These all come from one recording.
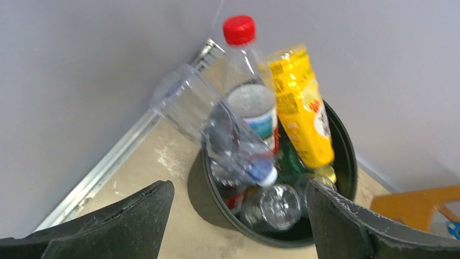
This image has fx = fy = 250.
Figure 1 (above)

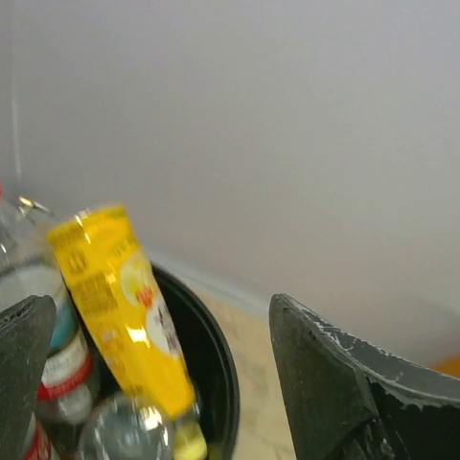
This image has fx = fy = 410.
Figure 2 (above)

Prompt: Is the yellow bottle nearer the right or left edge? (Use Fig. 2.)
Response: left

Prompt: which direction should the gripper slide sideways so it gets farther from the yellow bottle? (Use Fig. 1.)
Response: left

